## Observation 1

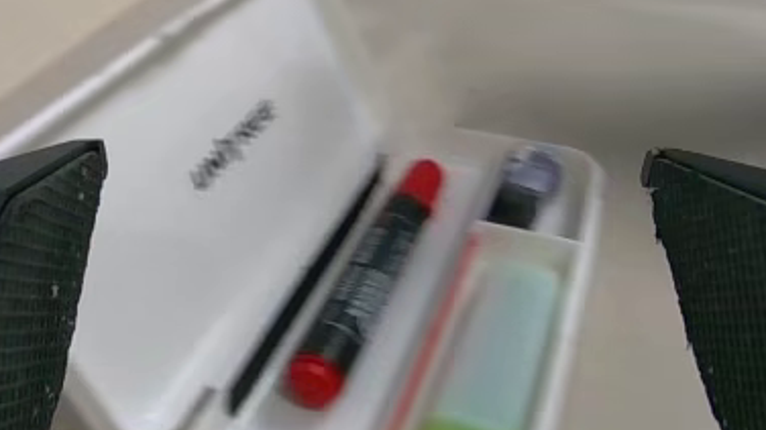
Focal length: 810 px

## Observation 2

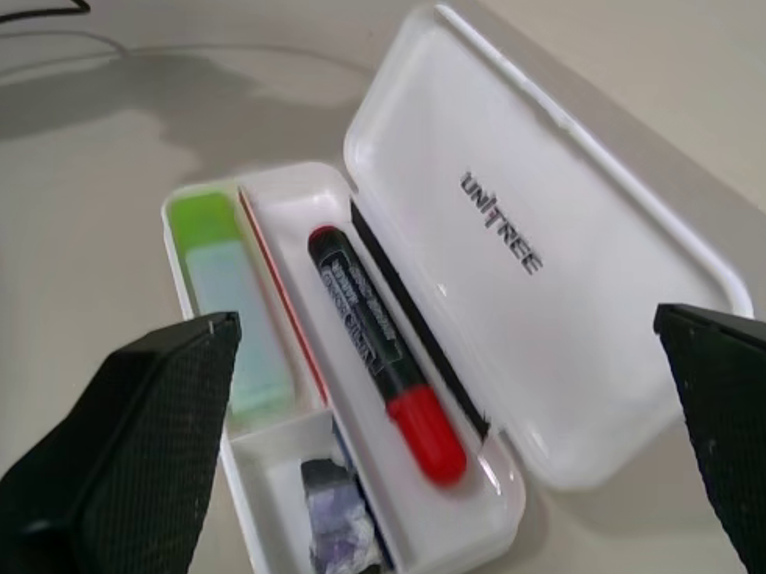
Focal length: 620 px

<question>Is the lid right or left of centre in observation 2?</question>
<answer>right</answer>
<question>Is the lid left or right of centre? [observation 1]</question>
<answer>left</answer>
